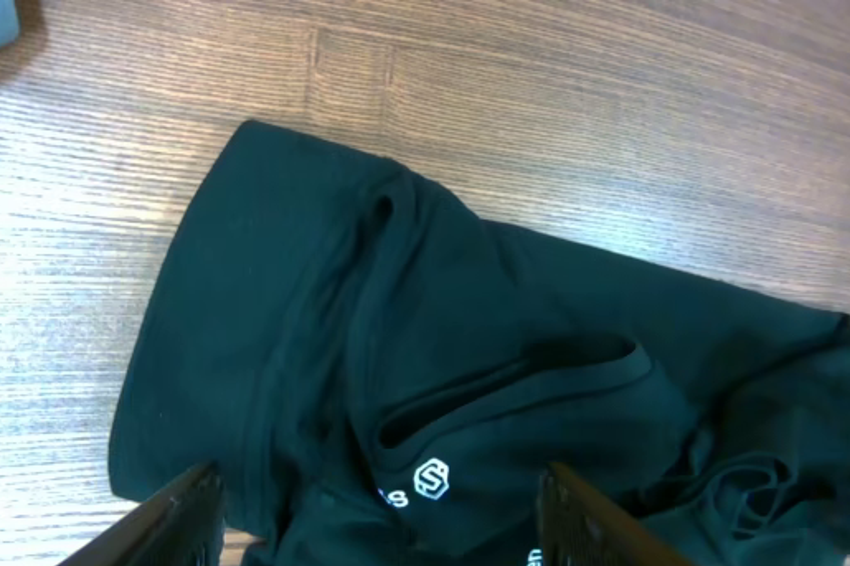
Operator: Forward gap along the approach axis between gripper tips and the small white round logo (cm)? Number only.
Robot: 10.7
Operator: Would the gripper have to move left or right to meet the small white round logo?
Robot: right
